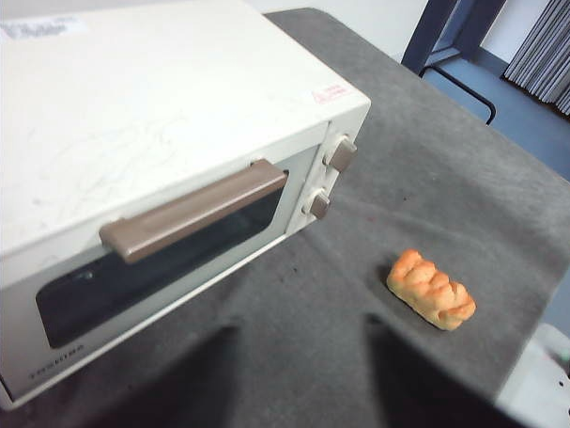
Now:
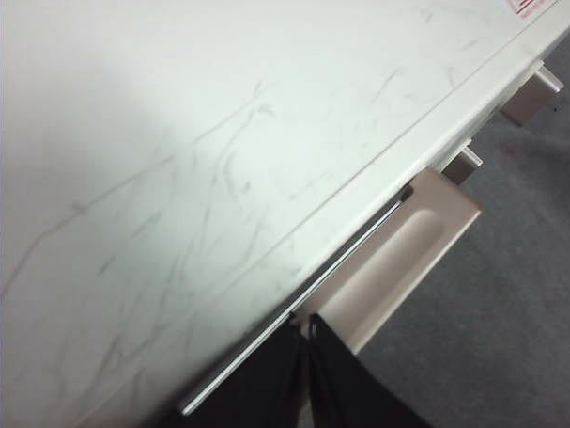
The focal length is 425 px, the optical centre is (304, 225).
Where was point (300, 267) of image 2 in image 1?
[187, 172]
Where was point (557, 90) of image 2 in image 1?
[354, 151]
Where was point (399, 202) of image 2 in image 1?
[244, 167]
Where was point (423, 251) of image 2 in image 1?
[252, 185]
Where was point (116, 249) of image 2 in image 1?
[104, 152]
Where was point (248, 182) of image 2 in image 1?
[168, 141]
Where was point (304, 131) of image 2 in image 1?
[199, 128]
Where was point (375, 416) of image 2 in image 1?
on the gripper
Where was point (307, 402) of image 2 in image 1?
on the gripper
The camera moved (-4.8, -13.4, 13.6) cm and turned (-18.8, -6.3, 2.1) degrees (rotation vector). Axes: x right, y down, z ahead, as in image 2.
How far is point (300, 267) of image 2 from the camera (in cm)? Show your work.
Match in image 1: (187, 172)
Lens distortion: small
Without the rotation = (187, 172) rotated by (18.8, 6.3, -2.1) degrees = (223, 26)
Shift in y = 26 - 267 = -241 px
Pixels from centre = 26 - 225 = -199 px
Depth = (focal length · move down - pixels from centre · move ahead) / shift = (425 · (-13.4) - (-199) · 13.6) / (-241) = (-5695 - (-2706.4)) / (-241) = -2988.6 / (-241) = 12.4 cm
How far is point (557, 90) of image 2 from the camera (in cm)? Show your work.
Match in image 1: (354, 151)
Lens distortion: small
Without the rotation = (354, 151) rotated by (18.8, 6.3, -2.1) degrees = (406, -14)
Shift in x = 406 - 557 = -151 px
Pixels from centre = 406 - 304 = 102 px
Depth = (focal length · move right - pixels from centre · move ahead) / shift = (425 · (-4.8) - 102 · 13.6) / (-151) = (-2040 - 1387.2) / (-151) = -3427.2 / (-151) = 22.7 cm
